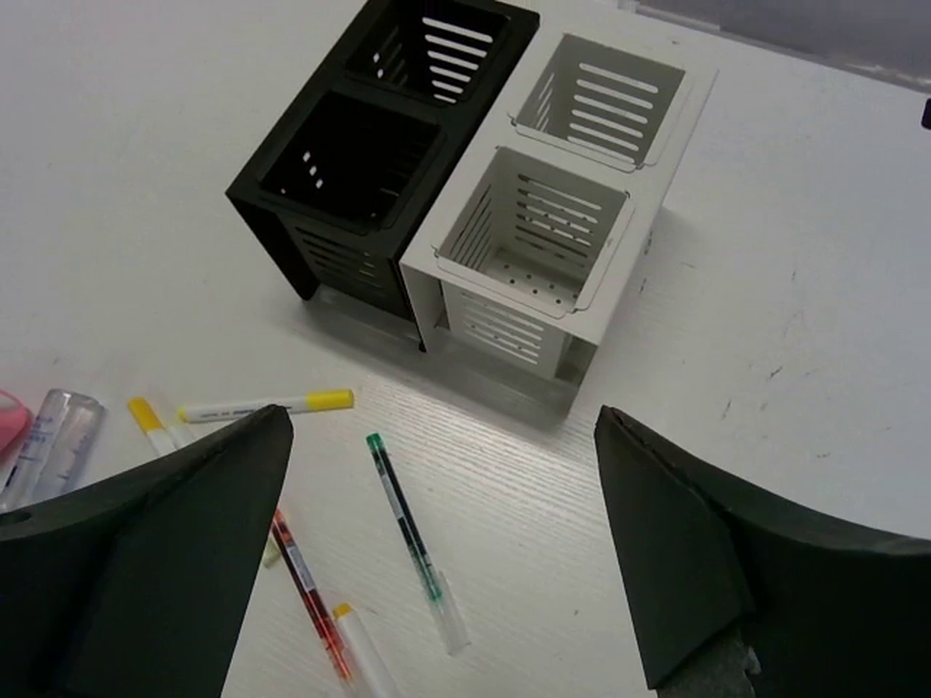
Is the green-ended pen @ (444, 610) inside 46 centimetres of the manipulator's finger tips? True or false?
true

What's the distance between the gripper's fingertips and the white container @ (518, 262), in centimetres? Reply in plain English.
From the end effector fingertips to the white container @ (518, 262) it is 27.1 centimetres.

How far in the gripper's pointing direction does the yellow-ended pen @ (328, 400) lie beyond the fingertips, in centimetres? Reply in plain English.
The forward distance from the fingertips along the gripper's axis to the yellow-ended pen @ (328, 400) is 14.3 centimetres.

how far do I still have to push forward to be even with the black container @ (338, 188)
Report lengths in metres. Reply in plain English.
The approach-axis offset between the TCP and the black container @ (338, 188) is 0.247 metres.

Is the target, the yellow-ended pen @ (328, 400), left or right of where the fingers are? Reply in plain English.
Relative to the end effector, the yellow-ended pen @ (328, 400) falls on the left.

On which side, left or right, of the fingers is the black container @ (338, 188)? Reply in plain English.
Compared with the jaws, the black container @ (338, 188) is off to the left.

